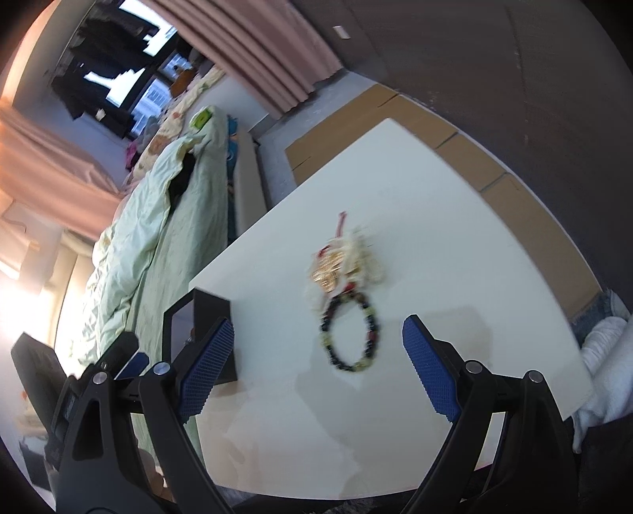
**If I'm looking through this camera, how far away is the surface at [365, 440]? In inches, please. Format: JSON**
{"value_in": 6.0}

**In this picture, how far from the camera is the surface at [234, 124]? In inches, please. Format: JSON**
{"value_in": 51.1}

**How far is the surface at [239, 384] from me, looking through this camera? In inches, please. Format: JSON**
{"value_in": 10.1}

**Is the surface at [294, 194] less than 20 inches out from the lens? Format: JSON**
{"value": true}

